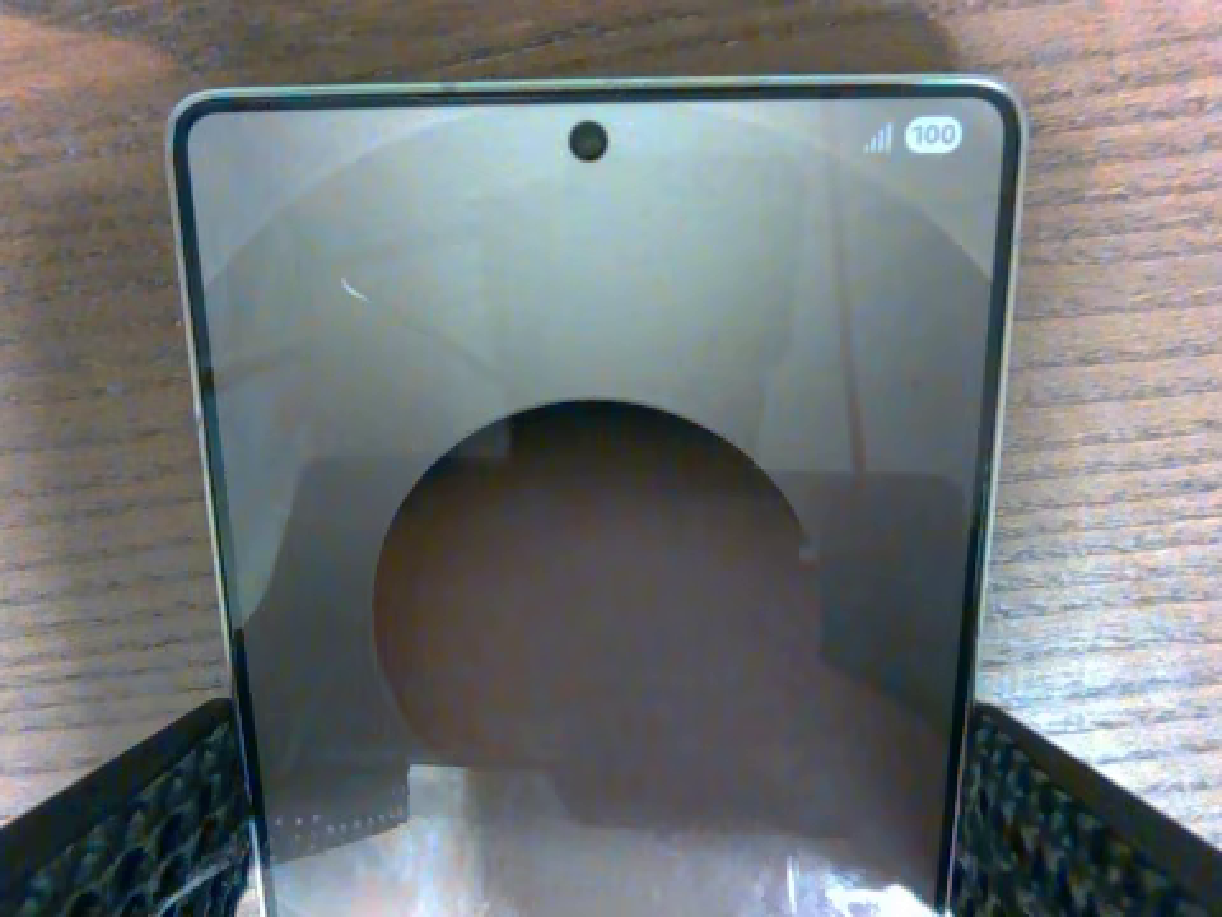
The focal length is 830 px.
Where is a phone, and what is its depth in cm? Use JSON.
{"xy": [599, 309], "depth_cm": 8.1}
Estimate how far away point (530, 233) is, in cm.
7.9
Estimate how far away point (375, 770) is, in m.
0.09
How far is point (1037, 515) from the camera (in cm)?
9.2
